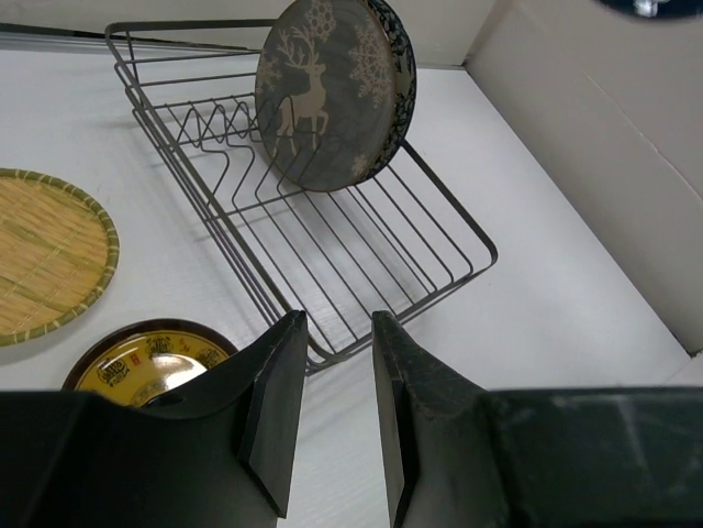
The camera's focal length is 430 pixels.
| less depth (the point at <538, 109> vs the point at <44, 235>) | The point at <44, 235>. |
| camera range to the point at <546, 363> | 56.2 cm. |
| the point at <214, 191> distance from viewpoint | 47.3 cm. |
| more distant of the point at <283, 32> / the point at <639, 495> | The point at <283, 32>. |
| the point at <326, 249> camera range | 51.9 cm. |
